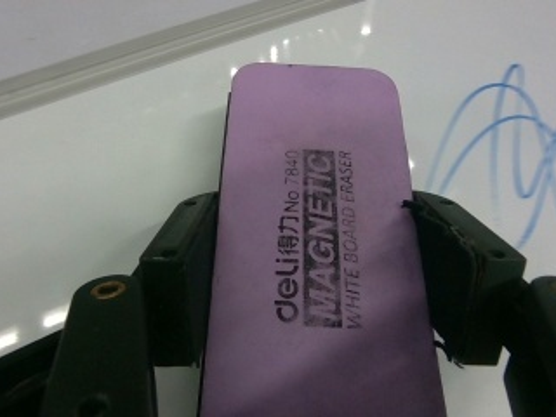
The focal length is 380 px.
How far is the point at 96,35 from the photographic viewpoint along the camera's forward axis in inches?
6.51

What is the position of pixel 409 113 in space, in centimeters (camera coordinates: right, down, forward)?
(5.0, -3.6, 14.4)

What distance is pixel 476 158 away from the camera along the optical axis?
0.136 meters

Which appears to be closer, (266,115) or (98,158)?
(266,115)

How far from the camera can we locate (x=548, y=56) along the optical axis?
162mm

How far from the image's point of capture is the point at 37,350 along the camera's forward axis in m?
0.061

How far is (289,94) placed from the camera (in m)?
0.097

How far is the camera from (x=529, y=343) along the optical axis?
0.200 feet

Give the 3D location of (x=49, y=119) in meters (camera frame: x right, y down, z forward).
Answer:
(-0.083, -0.032, 0.135)

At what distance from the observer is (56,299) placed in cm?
10.8

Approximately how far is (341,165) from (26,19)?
170 mm

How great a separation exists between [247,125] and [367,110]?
0.102ft

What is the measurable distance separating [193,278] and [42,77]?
12.3 centimetres

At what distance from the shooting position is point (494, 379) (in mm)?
105

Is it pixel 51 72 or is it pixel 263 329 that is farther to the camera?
pixel 51 72

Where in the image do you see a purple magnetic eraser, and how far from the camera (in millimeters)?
(313, 252), 81 millimeters

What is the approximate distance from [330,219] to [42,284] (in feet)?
0.287

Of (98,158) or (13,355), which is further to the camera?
(98,158)
